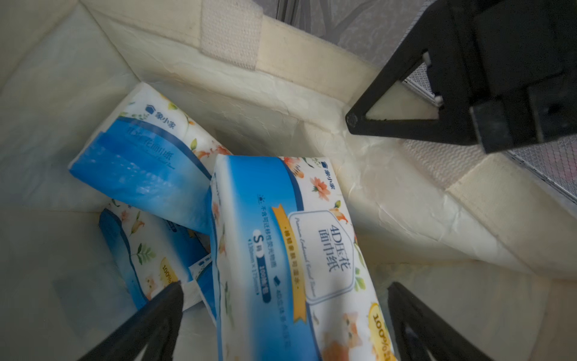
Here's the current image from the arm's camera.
**Question:** Nearer to camera: the surface at [311, 327], or the surface at [124, 278]?
(1) the surface at [124, 278]
(2) the surface at [311, 327]
**Answer:** (2)

**Question:** Which is nearer in depth, the surface at [317, 66] or the surface at [337, 332]?
(1) the surface at [337, 332]
(2) the surface at [317, 66]
**Answer:** (1)

**Question:** Does the surface at [236, 210] fall at a range of less than 200 mm from the camera?
(1) Yes
(2) No
**Answer:** (1)

